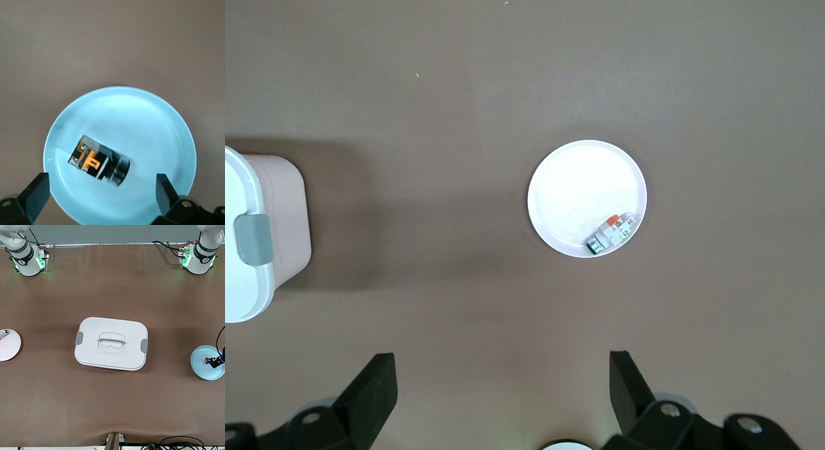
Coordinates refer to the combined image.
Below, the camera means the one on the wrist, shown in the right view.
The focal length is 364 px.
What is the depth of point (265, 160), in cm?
50.6
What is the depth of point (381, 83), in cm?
54.9
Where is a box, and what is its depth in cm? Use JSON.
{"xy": [254, 234], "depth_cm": 44.4}
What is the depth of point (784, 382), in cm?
64.4
